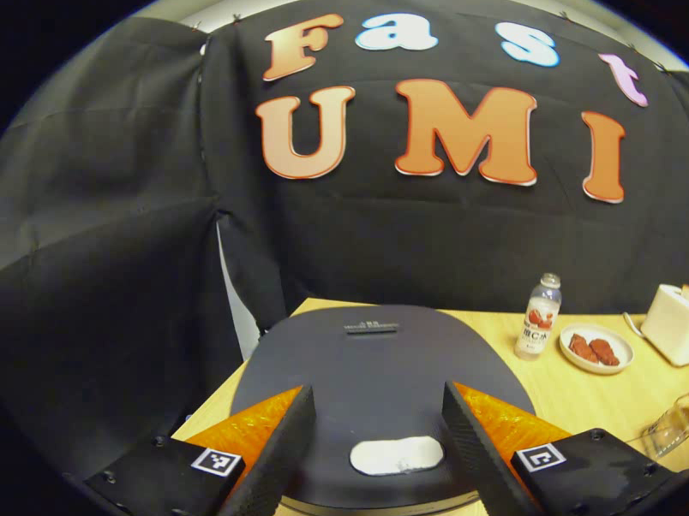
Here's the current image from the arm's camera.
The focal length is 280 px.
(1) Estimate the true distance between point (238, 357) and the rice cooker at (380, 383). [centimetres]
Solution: 110.0
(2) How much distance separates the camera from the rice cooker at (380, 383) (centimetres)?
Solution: 17.7
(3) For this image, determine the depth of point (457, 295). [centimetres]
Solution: 70.4
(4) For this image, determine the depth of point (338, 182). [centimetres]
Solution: 70.9
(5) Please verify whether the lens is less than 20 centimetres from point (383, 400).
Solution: Yes.
